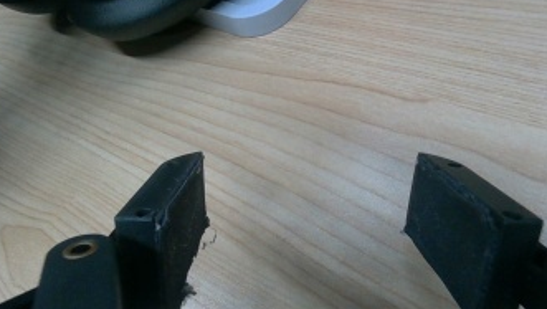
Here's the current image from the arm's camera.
Which sits in front relative to the camera, pixel column 412, row 78 or pixel column 342, row 299?
Pixel column 342, row 299 is in front.
Which sits in front relative to the camera, pixel column 516, row 164 or pixel column 151, row 303?
Pixel column 151, row 303 is in front.
Which sits in front relative to the camera, pixel column 5, row 123 or pixel column 19, row 213?
Pixel column 19, row 213 is in front.
Work out how far pixel column 101, row 52 is from pixel column 516, row 164.
Best guess: 21.8 cm.
